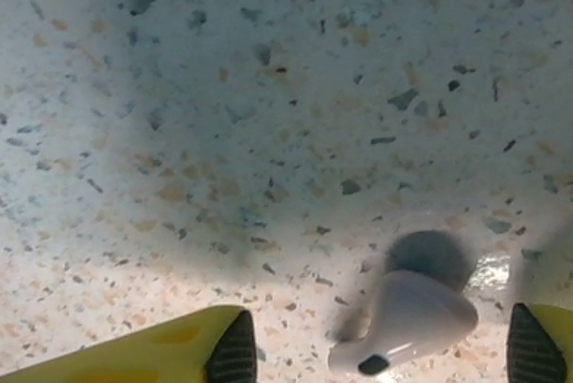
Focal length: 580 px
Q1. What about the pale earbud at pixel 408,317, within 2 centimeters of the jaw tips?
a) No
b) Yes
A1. b

